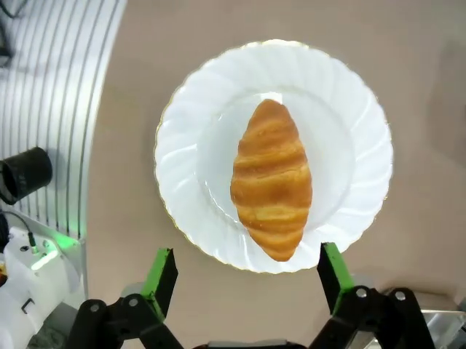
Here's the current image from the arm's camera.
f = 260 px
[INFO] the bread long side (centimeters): 12.4
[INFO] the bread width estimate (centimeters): 6.4
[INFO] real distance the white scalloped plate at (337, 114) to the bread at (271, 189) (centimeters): 9.3
